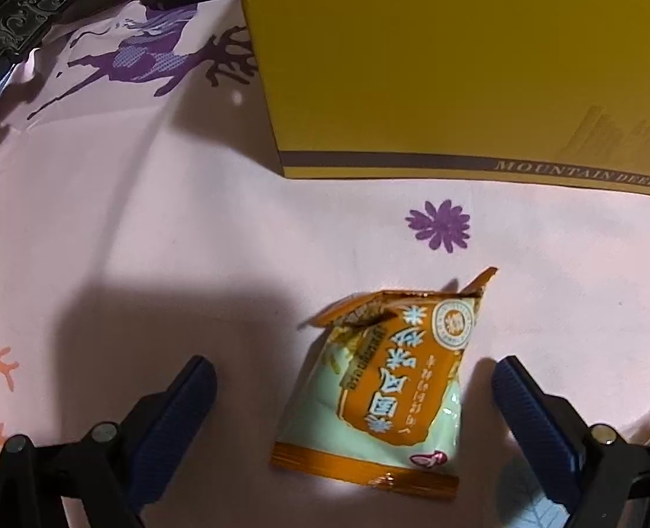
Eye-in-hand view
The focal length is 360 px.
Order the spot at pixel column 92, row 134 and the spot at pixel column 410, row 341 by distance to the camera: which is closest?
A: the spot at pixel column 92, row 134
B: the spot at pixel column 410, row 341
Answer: B
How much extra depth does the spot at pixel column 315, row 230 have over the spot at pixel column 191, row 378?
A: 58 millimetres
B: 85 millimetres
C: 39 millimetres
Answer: C
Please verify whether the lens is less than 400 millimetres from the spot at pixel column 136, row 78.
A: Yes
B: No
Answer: A
